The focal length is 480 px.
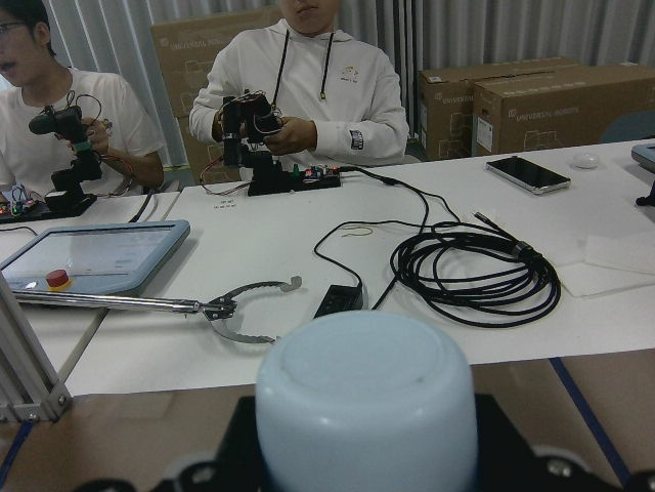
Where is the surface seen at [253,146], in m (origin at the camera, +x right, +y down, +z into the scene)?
(-0.168, -0.220, 1.048)

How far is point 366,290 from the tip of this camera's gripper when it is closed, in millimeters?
520

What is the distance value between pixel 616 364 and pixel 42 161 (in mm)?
1407

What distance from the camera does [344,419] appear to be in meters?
0.10

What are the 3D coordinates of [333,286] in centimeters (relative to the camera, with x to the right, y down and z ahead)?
(0.5, 5.5, 64.5)

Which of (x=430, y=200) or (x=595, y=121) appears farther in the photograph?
(x=595, y=121)

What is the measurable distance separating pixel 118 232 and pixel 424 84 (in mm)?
2425

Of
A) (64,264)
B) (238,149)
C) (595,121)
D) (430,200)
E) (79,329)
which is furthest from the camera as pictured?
(595,121)

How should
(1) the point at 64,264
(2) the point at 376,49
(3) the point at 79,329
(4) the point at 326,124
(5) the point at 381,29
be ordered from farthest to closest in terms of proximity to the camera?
(5) the point at 381,29 > (2) the point at 376,49 > (4) the point at 326,124 > (1) the point at 64,264 > (3) the point at 79,329

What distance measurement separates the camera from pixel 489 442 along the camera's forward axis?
5.06 inches

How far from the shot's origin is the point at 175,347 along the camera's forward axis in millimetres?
614

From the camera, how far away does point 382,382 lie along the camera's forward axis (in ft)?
0.37

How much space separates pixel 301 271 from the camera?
2.420ft

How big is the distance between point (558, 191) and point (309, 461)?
2.916 ft

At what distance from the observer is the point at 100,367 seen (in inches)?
23.58

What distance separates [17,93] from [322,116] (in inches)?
32.16

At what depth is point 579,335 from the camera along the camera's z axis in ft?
1.84

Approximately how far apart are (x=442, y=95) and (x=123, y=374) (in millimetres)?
2571

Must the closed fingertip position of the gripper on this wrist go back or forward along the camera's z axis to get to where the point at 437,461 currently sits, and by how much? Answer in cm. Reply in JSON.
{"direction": "back", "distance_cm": 5.2}

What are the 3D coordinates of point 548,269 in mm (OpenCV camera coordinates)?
(303, 32, 660)

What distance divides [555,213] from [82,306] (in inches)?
30.34

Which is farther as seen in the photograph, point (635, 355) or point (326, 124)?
point (326, 124)

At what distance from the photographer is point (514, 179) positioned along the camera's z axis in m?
0.92

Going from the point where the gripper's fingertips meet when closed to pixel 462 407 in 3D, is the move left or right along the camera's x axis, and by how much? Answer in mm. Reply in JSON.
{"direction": "right", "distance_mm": 20}

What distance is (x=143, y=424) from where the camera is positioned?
0.42 meters

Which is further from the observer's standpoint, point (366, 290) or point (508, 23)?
point (508, 23)

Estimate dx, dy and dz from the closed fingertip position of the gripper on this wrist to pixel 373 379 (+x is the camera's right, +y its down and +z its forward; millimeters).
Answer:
(-1, -25, -45)
